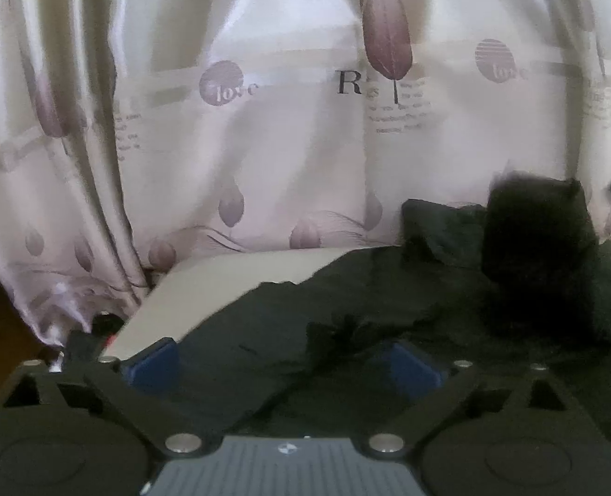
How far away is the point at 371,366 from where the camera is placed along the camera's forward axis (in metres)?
0.334

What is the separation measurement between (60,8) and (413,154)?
70.9 centimetres

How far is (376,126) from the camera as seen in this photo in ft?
1.614

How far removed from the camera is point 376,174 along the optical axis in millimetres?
553

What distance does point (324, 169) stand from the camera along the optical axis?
1.962 feet

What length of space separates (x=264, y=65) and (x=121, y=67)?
23.5 cm

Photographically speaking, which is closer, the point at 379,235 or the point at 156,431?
the point at 156,431

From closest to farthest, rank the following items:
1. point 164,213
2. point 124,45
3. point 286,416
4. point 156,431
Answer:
point 156,431 < point 286,416 < point 124,45 < point 164,213

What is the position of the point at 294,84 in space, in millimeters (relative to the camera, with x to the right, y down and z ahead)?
(-16, -271, 533)

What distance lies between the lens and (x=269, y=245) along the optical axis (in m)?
0.675

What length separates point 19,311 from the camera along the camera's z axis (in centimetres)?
66.6

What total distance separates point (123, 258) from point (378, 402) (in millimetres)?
555

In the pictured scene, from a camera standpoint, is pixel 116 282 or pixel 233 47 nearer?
pixel 233 47

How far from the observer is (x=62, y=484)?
37 mm

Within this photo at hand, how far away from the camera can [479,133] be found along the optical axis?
531 millimetres

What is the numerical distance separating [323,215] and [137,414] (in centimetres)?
58.7

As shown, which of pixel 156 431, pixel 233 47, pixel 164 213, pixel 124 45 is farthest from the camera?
pixel 164 213

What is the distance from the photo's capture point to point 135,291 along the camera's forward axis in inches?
25.95

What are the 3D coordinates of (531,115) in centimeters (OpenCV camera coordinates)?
(41.1, -24.1, 49.9)

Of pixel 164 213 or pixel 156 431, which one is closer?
pixel 156 431

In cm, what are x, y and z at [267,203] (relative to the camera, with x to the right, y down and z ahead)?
(-6.9, -8.3, 63.7)

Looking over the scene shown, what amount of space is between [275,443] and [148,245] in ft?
2.096
